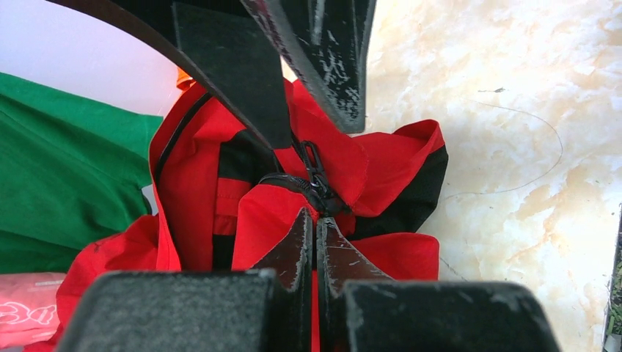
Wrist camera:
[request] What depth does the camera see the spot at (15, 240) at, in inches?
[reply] 18.4
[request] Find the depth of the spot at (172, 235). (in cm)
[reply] 32.1
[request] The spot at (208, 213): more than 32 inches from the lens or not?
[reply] no
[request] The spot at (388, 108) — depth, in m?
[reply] 0.352
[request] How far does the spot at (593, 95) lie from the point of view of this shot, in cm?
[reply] 22.1
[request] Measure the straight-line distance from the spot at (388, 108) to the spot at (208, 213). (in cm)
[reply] 22.9
